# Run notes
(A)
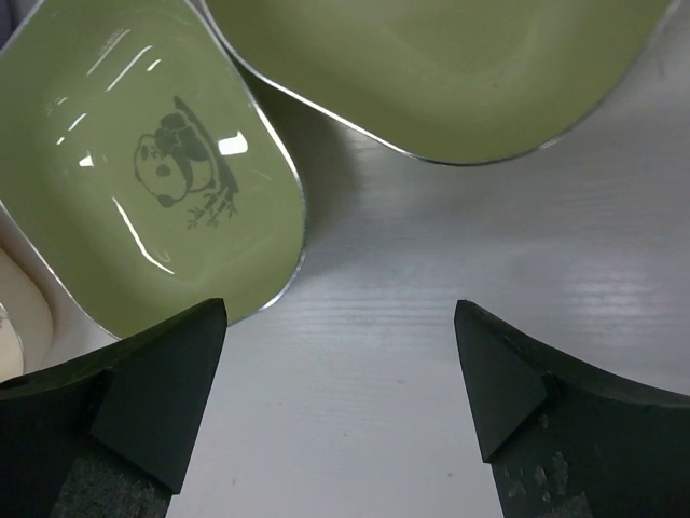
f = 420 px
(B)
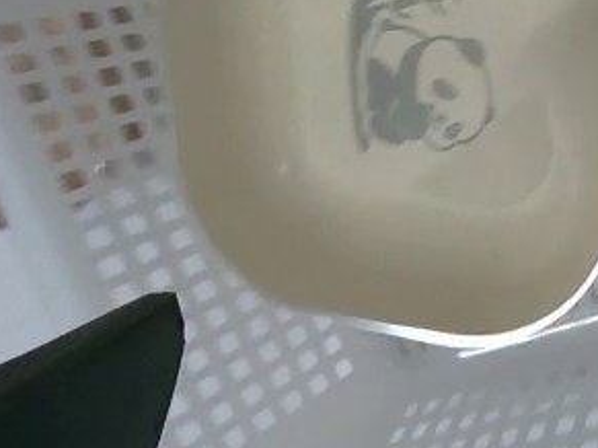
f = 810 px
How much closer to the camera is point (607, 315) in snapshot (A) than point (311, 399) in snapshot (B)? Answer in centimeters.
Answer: 14 cm
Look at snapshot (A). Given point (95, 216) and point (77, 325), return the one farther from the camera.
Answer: point (77, 325)
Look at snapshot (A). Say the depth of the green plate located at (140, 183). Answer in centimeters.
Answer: about 22 cm
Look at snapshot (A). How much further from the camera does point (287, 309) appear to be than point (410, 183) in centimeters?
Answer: about 4 cm
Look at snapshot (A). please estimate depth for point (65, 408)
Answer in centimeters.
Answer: about 7 cm
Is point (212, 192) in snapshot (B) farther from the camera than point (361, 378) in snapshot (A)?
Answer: yes
